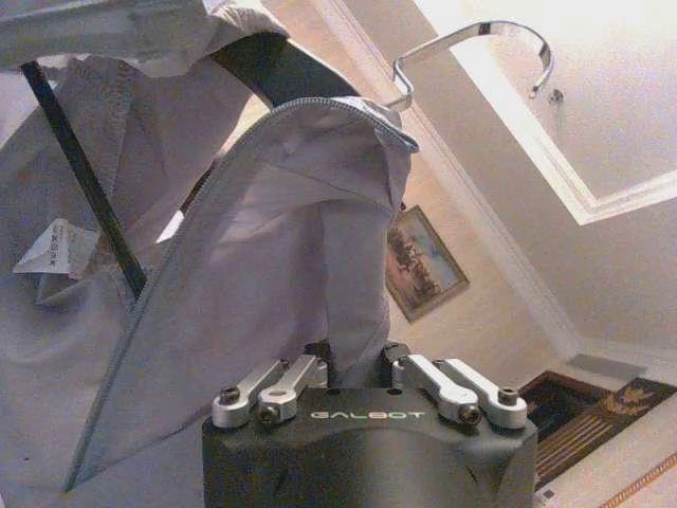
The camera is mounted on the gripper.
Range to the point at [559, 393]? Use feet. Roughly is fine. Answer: In this image, the depth of the point at [559, 393] is roughly 10 feet.
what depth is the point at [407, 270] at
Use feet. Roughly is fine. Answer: The distance between the lens and the point at [407, 270] is 12 feet.
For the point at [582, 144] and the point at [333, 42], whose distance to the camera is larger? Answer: For the point at [582, 144] versus the point at [333, 42], the deeper object is the point at [333, 42].
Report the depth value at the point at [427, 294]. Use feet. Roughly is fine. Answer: Along the camera's viewing axis, the point at [427, 294] is 12 feet out.
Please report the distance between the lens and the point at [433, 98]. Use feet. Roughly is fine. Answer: The z-distance from the camera to the point at [433, 98] is 11 feet.
